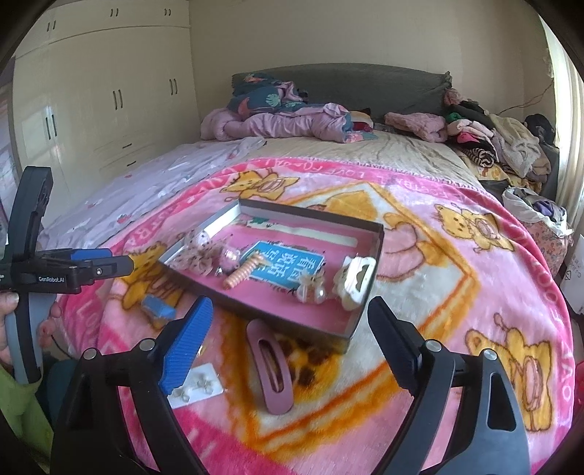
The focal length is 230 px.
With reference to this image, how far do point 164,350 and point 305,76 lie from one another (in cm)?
227.7

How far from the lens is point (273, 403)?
174 millimetres

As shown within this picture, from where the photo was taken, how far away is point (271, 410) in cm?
17.1

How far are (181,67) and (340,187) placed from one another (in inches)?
112.74

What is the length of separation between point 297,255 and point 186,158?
3.488 ft

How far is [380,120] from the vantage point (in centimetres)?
162.3

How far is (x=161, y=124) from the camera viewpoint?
80.26 inches

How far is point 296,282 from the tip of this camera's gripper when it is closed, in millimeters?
182

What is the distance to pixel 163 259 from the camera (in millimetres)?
319

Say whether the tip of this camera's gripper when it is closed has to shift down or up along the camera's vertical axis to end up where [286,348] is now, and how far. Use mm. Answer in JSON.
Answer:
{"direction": "down", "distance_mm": 84}

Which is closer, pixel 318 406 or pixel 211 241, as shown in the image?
pixel 318 406

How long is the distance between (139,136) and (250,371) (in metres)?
2.599

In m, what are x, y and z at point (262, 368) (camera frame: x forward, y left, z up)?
(0.193, 0.026, -0.125)

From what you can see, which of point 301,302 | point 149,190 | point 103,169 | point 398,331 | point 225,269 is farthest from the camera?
point 103,169

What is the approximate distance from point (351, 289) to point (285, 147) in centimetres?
101.3

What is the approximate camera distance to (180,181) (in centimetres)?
72.6

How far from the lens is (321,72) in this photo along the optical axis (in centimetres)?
162.4

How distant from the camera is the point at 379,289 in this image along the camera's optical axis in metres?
0.293

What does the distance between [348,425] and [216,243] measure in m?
0.317

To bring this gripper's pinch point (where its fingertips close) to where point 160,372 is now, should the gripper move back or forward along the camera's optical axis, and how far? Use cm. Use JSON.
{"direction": "back", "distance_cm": 7.2}

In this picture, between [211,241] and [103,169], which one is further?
[103,169]

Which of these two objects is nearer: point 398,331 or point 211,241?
point 398,331

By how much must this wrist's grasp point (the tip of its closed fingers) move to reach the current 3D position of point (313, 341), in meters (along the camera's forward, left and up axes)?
(0.095, -0.024, -0.073)

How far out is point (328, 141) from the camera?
3.887ft

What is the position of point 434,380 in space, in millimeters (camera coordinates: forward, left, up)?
(50, -46, -44)

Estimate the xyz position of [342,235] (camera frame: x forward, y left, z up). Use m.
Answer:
(0.392, -0.094, 0.008)

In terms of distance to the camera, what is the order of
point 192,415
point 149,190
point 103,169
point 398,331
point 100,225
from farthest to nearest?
point 103,169, point 149,190, point 100,225, point 192,415, point 398,331
